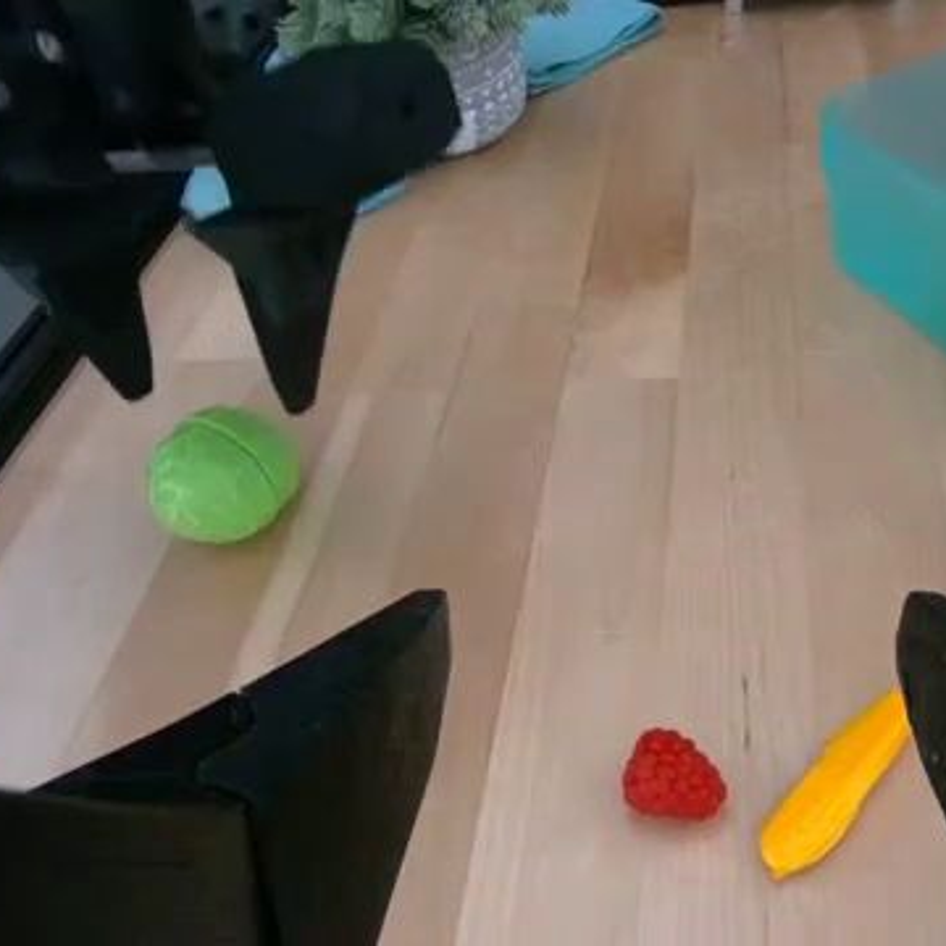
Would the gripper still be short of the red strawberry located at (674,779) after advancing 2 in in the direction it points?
yes
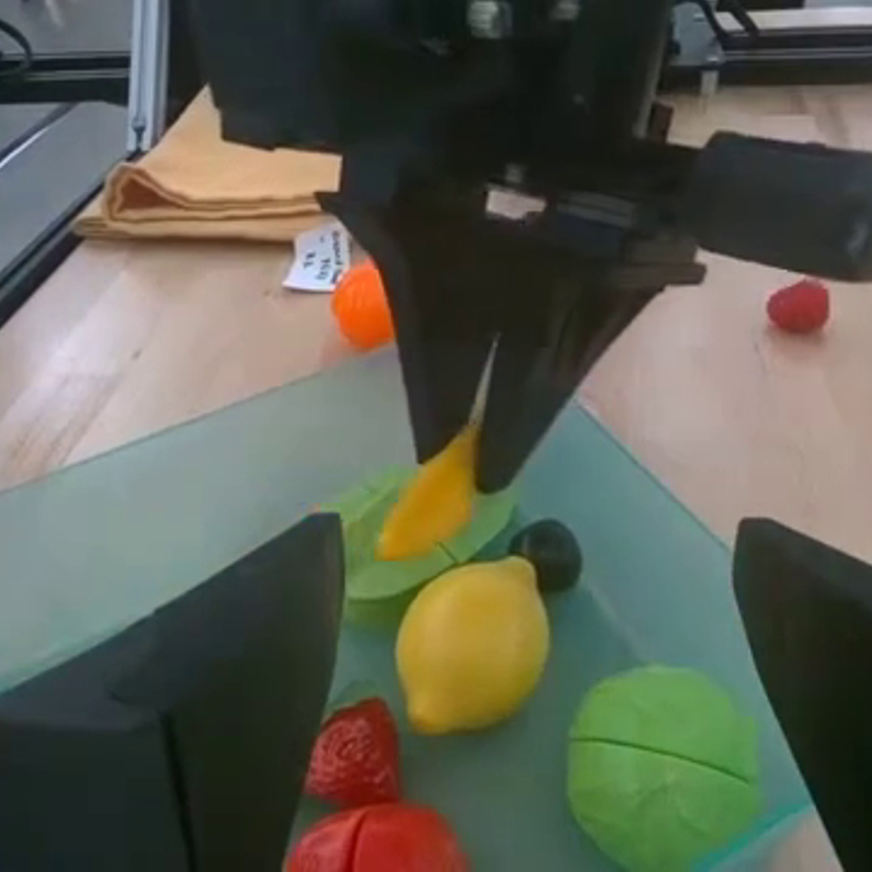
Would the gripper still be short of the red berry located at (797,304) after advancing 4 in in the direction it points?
yes
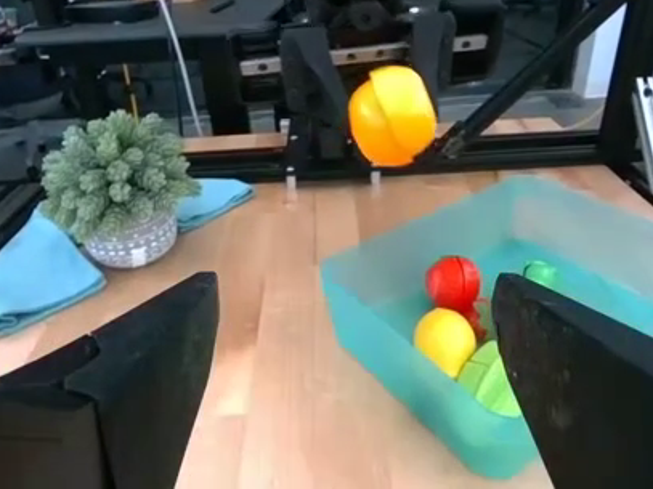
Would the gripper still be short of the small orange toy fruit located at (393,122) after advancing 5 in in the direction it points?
yes
